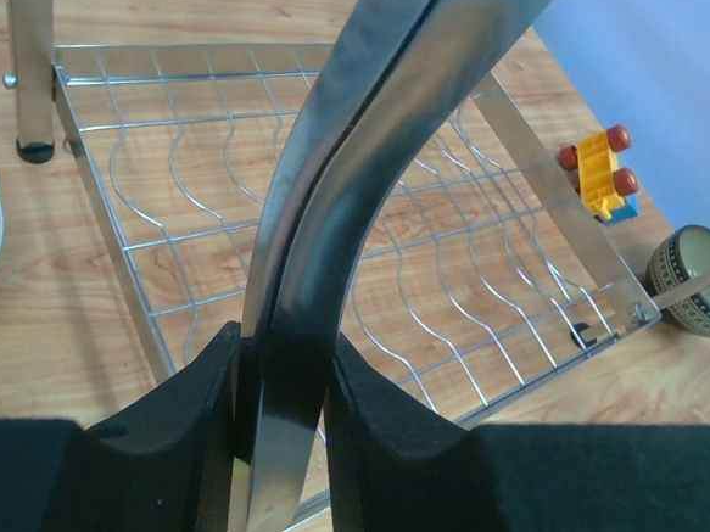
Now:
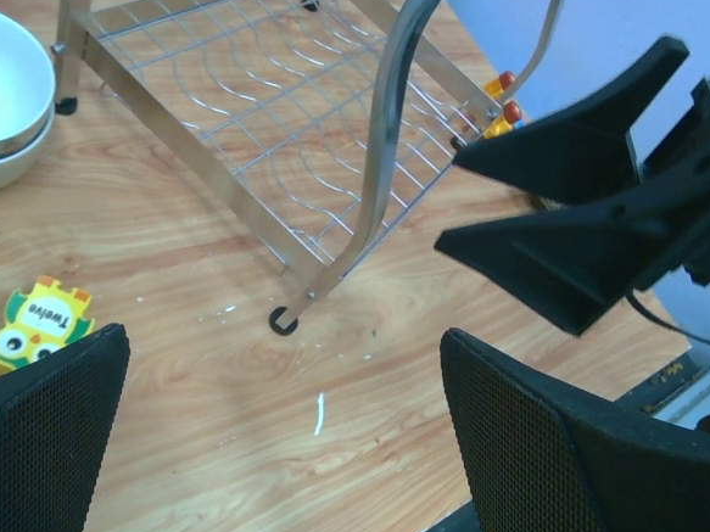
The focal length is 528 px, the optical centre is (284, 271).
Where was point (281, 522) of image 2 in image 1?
out of view
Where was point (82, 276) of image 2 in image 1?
hidden
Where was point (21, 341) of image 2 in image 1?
out of view
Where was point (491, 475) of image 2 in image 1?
on the gripper
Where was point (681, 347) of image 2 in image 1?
out of view
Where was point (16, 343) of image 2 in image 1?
out of view
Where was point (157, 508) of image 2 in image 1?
out of view
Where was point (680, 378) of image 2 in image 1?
out of view
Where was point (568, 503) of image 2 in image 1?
on the gripper
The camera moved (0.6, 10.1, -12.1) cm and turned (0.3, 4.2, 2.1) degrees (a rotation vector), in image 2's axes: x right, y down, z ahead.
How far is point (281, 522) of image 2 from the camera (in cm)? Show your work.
Same point in image 1: out of view, so can't triangulate
Depth ≈ 35.2 cm
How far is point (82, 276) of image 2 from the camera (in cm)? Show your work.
Same point in image 1: hidden, so can't triangulate
Depth ≈ 37.8 cm
